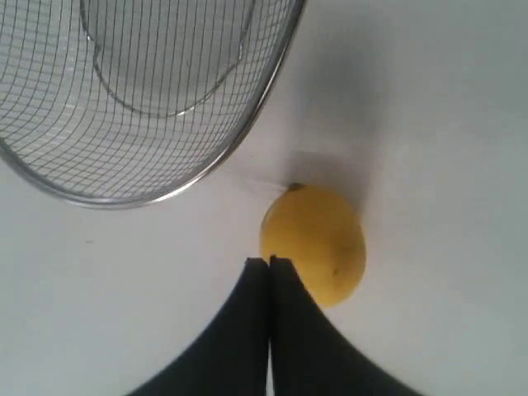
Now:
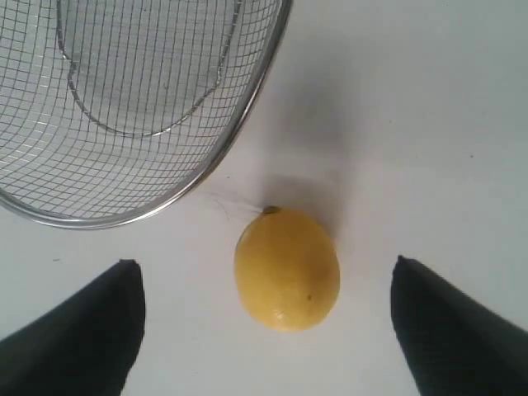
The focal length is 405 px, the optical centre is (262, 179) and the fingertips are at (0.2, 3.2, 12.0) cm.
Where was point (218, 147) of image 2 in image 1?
[241, 124]
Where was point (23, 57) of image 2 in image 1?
[49, 40]
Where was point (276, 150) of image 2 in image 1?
[300, 127]
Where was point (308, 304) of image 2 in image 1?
[334, 278]
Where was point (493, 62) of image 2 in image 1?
out of view
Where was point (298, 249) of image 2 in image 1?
[324, 224]
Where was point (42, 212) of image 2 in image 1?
[73, 192]
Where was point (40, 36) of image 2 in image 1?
[65, 18]
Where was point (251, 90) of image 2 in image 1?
[274, 63]
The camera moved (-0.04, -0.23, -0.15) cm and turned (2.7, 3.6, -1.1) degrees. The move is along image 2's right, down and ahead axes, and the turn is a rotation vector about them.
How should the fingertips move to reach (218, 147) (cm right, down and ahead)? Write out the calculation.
Match in image 1: (241, 124)
Lens distortion: small
Corrected for the turn = (241, 124) rotated by (-2.7, -3.6, 1.1) degrees = (216, 142)
Parallax in y = 142 - 147 = -5 px, too small to triangulate
Depth ≈ 18.9 cm
Right of the camera = (x - centre x) × depth / focal length = (218 - 262) × 18.9 / 405 = -2.1 cm
Down from the camera = (y - centre y) × depth / focal length = (147 - 179) × 18.9 / 405 = -1.5 cm
From the fingertips = (right, down, depth) - fingertips = (-2.1, -1.5, 18.9) - (0.2, 3.2, 12.0) = (-2.3, -4.7, 6.9) cm
Between the fingers? no
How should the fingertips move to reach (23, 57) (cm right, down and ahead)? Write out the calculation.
Match in image 1: (49, 40)
Lens distortion: small
Corrected for the turn = (49, 40) rotated by (-2.7, -3.6, 1.1) degrees = (22, 52)
Parallax in y = 52 - 57 = -5 px, too small to triangulate
Depth ≈ 28.2 cm
Right of the camera ≈ -16.4 cm
Down from the camera ≈ -8.4 cm
From the fingertips = (right, down, depth) - fingertips = (-16.4, -8.4, 28.2) - (0.2, 3.2, 12.0) = (-16.6, -11.6, 16.2) cm
Between the fingers? no
